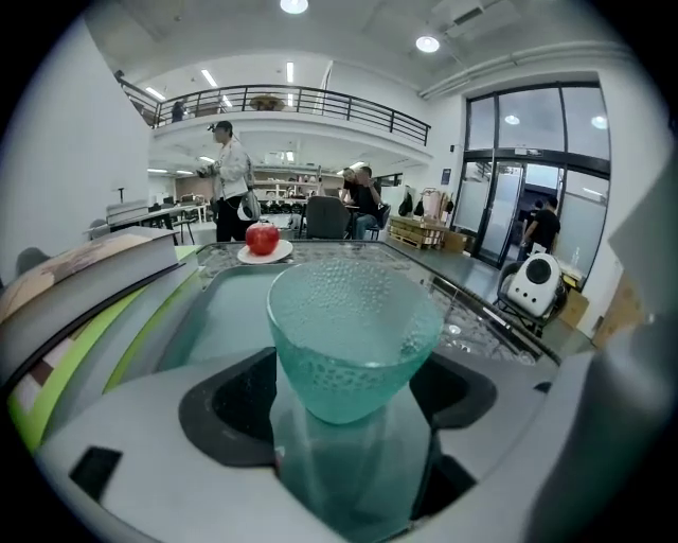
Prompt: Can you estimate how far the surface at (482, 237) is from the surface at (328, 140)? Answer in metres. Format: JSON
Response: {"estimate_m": 4.45}

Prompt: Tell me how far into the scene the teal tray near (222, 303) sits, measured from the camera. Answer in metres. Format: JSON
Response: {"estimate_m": 0.19}

